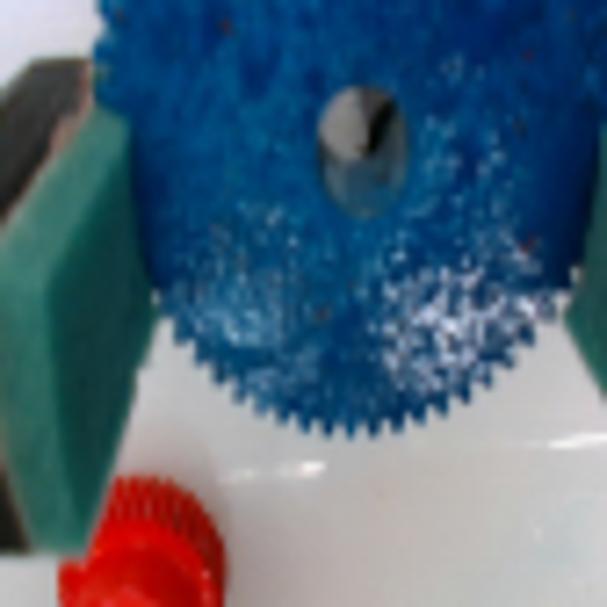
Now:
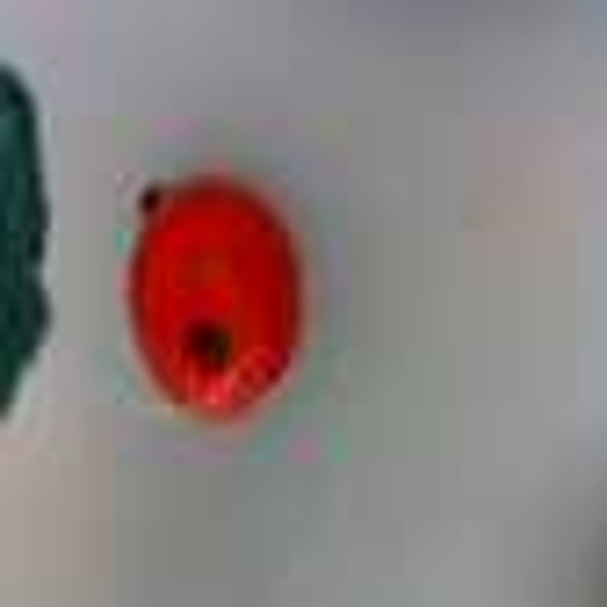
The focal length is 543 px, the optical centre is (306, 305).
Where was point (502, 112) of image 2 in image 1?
out of view
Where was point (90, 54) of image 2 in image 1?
out of view
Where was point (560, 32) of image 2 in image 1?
out of view
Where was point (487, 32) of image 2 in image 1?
out of view
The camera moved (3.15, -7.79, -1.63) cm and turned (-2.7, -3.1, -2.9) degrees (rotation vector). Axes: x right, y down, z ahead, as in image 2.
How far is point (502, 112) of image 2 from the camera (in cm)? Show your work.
Same point in image 1: out of view, so can't triangulate
Estimated depth ≈ 25.5 cm
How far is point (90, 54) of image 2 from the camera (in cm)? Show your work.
Same point in image 1: out of view, so can't triangulate
Estimated depth ≈ 26.3 cm
